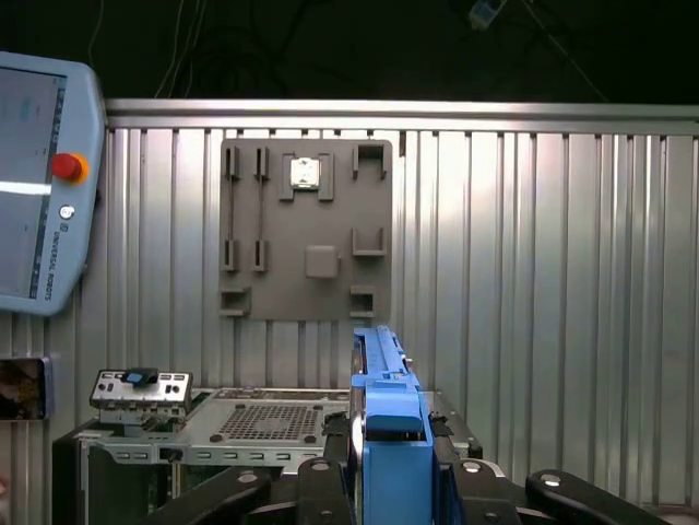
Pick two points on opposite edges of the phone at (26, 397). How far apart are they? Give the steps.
Physical size ≈ 7.5 cm
Opposite edges: (26, 358), (26, 419)
Apparent size = 419 - 358 = 61 px
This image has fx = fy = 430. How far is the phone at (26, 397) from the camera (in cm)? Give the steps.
Distance = focal length × physical size / apparent size = 430 × 7.5 / 61 = 52.9 cm
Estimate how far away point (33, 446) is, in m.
0.53
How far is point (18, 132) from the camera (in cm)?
49.8
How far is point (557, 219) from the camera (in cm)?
52.8
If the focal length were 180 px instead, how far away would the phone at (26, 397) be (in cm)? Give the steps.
Distance = focal length × physical size / apparent size = 180 × 7.5 / 61 = 22.1 cm
